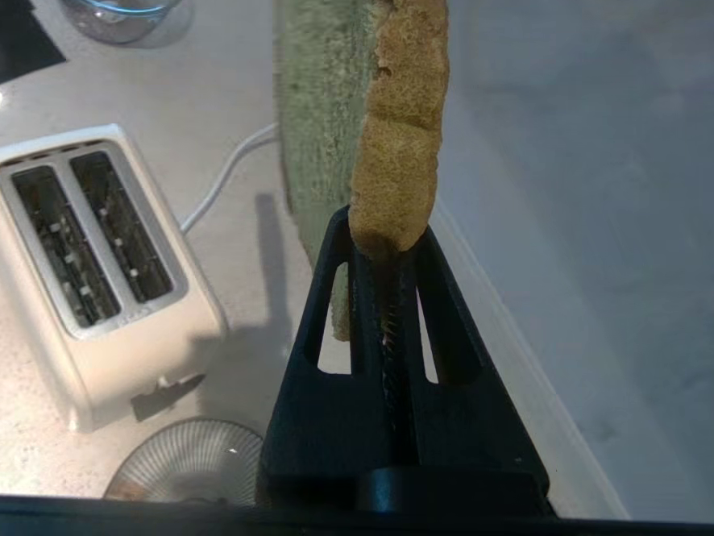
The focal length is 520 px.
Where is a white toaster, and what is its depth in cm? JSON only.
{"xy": [90, 269], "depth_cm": 38.4}
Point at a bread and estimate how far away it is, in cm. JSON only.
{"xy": [400, 118], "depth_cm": 8.3}
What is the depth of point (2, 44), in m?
0.589
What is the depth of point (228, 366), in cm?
56.2
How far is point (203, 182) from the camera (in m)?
0.635
